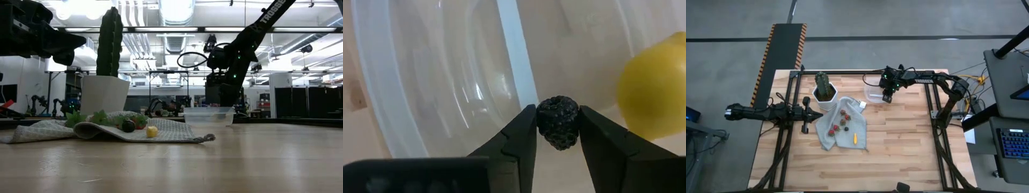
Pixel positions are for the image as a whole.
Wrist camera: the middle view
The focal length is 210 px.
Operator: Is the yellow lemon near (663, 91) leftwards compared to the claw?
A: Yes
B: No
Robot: B
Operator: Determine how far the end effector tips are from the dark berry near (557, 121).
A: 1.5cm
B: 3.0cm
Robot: A
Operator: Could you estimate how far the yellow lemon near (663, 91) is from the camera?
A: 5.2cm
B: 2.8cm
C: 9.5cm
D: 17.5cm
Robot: C
